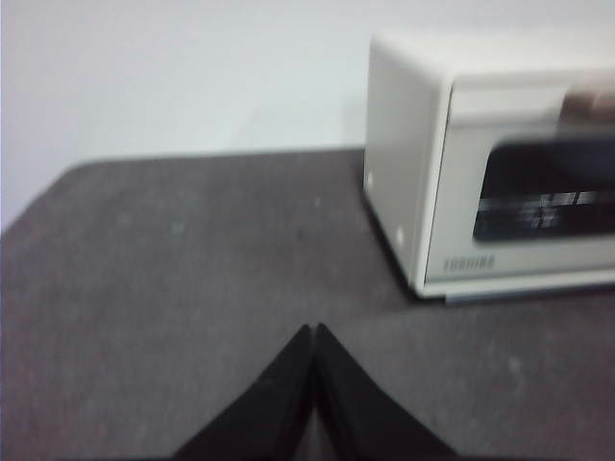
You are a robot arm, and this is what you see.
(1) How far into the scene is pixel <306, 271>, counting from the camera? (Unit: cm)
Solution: Seen from the camera, pixel <306, 271> lies at a depth of 44.0cm.
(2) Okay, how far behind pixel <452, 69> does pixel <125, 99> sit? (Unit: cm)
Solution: The depth gap between pixel <452, 69> and the farther pixel <125, 99> is 40.1cm.
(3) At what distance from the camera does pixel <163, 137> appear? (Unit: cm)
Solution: In this image, the depth of pixel <163, 137> is roughly 70.8cm.
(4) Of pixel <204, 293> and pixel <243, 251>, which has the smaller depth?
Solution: Weighing pixel <204, 293> against pixel <243, 251> for camera distance, the nearer is pixel <204, 293>.
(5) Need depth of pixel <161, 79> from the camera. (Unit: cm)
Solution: Seen from the camera, pixel <161, 79> lies at a depth of 66.3cm.
